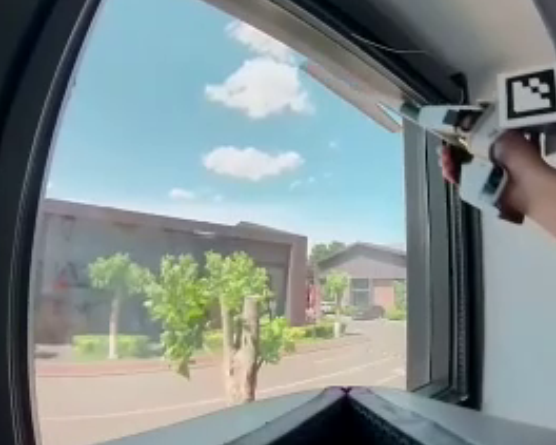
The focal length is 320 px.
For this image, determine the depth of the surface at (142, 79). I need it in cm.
I'd estimate 40 cm.

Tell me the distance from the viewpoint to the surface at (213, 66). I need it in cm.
46 cm or so.

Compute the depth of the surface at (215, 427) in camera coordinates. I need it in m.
The camera is 0.08 m from the surface at (215, 427).

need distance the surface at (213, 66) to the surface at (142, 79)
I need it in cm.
Around 11 cm, point to point.

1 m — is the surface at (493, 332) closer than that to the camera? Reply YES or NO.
YES

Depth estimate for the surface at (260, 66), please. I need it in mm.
Somewhere near 511 mm.

